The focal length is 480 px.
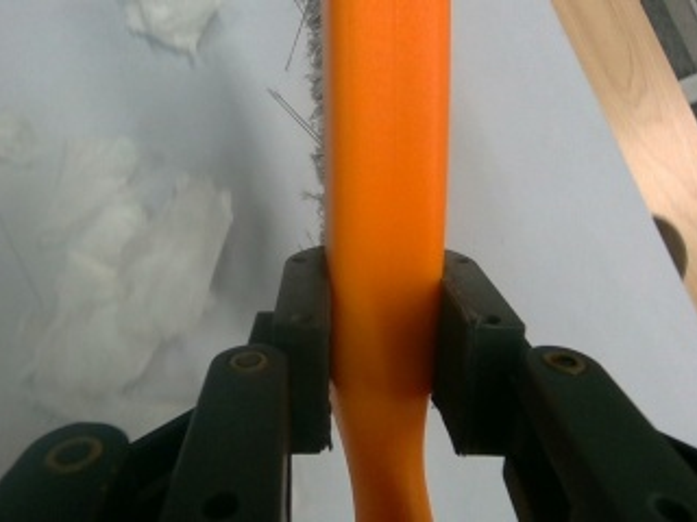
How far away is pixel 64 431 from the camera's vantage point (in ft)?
0.195

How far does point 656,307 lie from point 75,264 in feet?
0.973

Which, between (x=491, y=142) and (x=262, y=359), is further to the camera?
(x=491, y=142)

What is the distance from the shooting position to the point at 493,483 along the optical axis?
0.744ft

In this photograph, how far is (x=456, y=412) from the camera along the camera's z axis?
82mm

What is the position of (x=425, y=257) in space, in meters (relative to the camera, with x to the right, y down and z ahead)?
(0.014, -0.001, 0.088)

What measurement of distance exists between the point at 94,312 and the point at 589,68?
1.034 feet

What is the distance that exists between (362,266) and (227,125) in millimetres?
143

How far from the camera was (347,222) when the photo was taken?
8.7cm

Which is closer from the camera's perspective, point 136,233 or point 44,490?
point 44,490

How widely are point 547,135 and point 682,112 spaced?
143mm

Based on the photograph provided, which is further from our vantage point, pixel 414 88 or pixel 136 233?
pixel 136 233

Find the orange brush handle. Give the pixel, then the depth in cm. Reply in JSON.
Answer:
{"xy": [386, 142], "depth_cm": 8.3}

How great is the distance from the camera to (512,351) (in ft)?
0.249

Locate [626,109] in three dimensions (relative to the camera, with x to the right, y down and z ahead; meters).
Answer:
(0.181, -0.099, 0.312)

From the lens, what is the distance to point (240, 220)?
0.660ft

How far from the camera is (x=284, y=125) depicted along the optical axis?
21.3 cm

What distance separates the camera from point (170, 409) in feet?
0.605
